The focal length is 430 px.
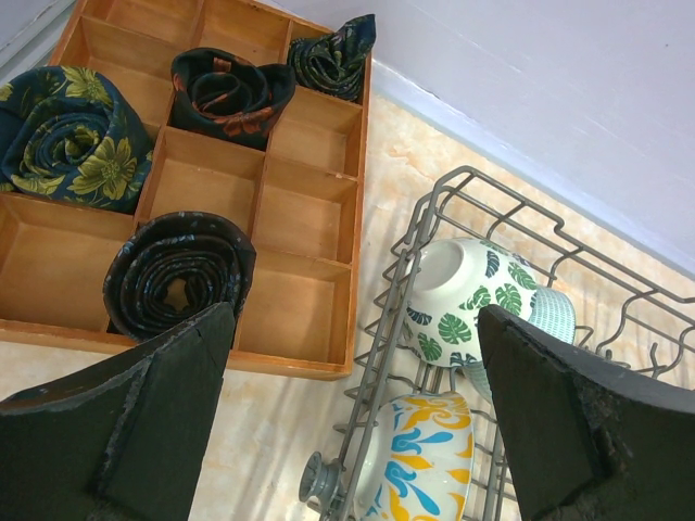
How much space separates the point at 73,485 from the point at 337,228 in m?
0.345

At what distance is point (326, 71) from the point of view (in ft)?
1.319

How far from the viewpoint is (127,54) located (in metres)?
0.375

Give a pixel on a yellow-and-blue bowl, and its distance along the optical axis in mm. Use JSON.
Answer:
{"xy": [425, 461], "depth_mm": 245}

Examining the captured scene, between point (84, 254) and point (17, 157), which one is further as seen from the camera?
point (84, 254)

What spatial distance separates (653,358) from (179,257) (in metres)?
0.539

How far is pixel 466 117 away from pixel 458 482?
1.412ft

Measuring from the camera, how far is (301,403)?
1.128 feet

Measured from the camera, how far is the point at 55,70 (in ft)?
0.976

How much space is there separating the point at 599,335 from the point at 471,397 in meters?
0.201

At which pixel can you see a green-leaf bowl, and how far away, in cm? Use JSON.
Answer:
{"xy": [467, 303], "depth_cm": 31.0}

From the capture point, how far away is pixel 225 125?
32.9 centimetres

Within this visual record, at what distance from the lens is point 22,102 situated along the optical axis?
0.281 m

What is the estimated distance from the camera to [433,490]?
0.238 metres

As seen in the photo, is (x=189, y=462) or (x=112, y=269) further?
(x=112, y=269)

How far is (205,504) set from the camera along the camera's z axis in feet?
0.973

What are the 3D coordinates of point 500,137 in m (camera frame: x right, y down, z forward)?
(0.188, -0.159, 0.540)

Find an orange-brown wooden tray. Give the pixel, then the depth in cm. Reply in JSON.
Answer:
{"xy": [310, 206], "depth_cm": 40.6}

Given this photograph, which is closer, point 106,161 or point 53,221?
point 106,161

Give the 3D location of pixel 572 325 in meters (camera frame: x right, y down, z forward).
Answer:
(0.166, 0.048, 0.318)
